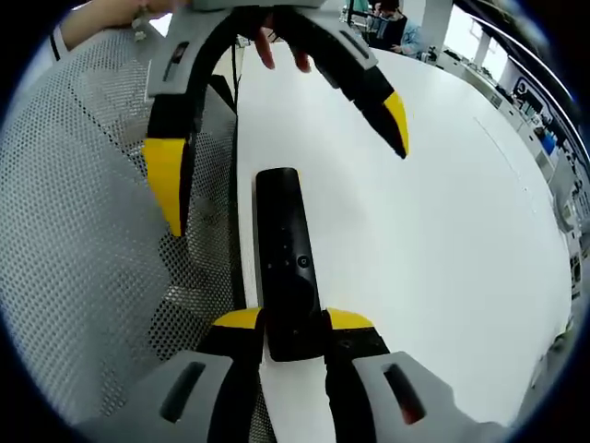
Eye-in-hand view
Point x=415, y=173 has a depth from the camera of 188 mm.
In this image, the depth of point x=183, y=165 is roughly 77 mm.
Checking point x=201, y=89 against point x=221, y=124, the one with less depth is point x=201, y=89.
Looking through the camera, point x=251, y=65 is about 338 mm away.
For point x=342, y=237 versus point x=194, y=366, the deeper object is point x=342, y=237.
